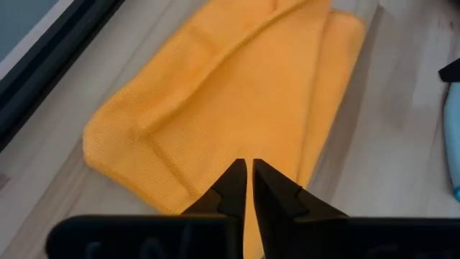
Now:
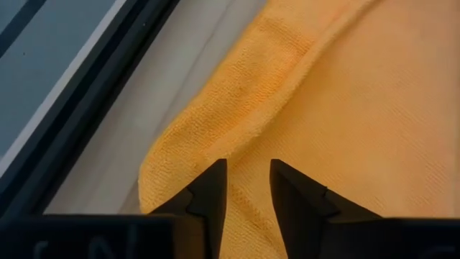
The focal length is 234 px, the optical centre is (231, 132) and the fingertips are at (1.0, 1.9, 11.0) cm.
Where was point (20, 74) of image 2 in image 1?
out of view
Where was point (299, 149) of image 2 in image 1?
[205, 120]
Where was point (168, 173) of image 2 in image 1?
[108, 132]
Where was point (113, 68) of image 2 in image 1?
[64, 51]
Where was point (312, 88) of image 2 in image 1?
[219, 80]
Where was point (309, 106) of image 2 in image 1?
[215, 92]
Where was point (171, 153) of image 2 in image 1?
[111, 118]
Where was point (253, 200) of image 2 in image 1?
[172, 155]
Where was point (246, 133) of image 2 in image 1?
[168, 107]
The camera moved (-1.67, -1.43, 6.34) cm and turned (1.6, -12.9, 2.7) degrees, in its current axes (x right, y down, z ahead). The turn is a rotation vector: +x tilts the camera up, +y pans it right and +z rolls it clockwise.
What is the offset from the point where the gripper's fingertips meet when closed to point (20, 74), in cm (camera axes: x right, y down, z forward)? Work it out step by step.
Same point in image 1: out of view, so can't triangulate
Depth ~ 15.4 cm
Right of the camera ~ -14.1 cm
Down from the camera ~ -3.9 cm
Offset = (right, down, depth) - fingertips = (-14.1, -3.9, 15.4) - (1.0, 1.9, 11.0) = (-15.1, -5.8, 4.4) cm
Between the fingers? no
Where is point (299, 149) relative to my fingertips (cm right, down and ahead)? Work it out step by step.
Same point in image 1: (205, 120)
Lens distortion: small
Corrected for the turn = (205, 120) rotated by (-1.6, 12.9, -2.7) degrees = (258, 127)
Disparity in x = 258 - 299 = -41 px
Pixels from centre = 258 - 231 = 27 px
Depth = (focal length * move right - pixels from centre * move ahead) / disparity = (234 * (-1.67) - 27 * 6.34) / (-41) = (-390.78 - 171.18) / (-41) = -561.96 / (-41) = 13.7 cm
Right of the camera = (x - centre x) * depth / focal length = (299 - 231) * 13.7 / 234 = 4.0 cm
Down from the camera = (y - centre y) * depth / focal length = (149 - 132) * 13.7 / 234 = 1.0 cm
Offset = (right, down, depth) - fingertips = (4.0, 1.0, 13.7) - (1.0, 1.9, 11.0) = (3.0, -0.9, 2.7) cm
Between the fingers? no
